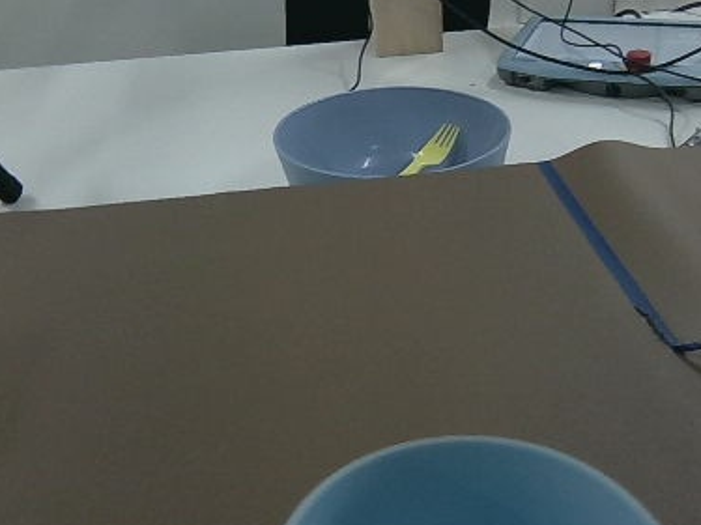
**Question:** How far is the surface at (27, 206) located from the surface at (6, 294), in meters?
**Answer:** 0.361 metres or so.

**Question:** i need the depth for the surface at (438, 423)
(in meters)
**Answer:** Maybe 0.394 metres.

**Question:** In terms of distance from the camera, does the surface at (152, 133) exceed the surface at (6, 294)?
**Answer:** Yes

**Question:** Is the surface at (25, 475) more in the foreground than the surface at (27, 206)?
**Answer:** Yes

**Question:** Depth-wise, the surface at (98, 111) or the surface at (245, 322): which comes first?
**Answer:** the surface at (245, 322)

